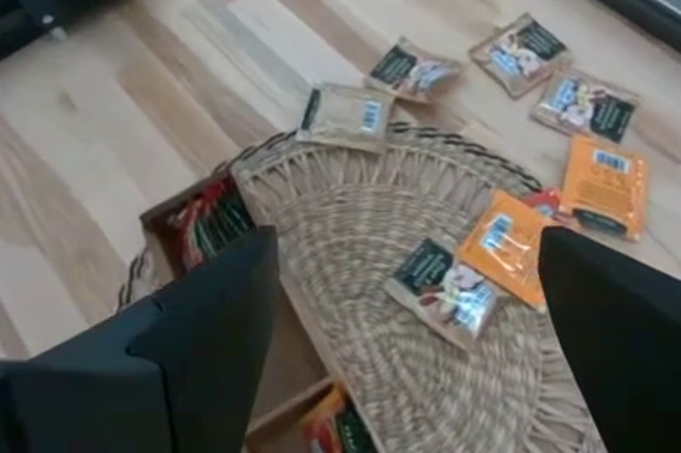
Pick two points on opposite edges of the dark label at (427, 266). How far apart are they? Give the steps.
Physical span: about 3.9 cm
Opposite edges: (409, 288), (442, 249)
Span in the image = sqrt((442 - 409)^2 + (288 - 249)^2) = 51 px
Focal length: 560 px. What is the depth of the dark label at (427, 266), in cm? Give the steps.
Distance from the camera = focal length * physical span / span in the image = 560 * 3.9 / 51 = 42.8 cm
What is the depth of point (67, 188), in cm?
47.8
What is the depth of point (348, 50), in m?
0.532
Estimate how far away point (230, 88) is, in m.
0.519
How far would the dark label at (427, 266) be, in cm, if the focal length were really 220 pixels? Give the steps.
Distance from the camera = focal length * physical span / span in the image = 220 * 3.9 / 51 = 16.8 cm
